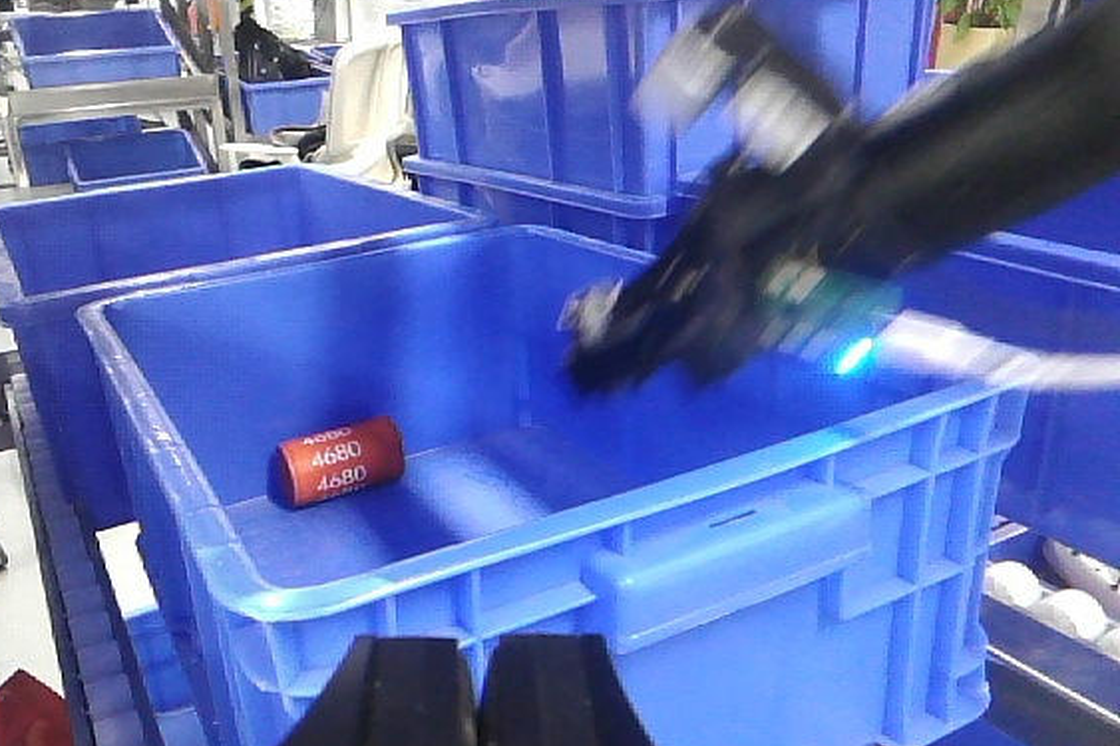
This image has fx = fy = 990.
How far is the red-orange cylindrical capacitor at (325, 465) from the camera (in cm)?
66.8
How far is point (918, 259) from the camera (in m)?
0.38
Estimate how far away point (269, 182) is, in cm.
103.8
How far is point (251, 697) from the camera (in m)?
0.29
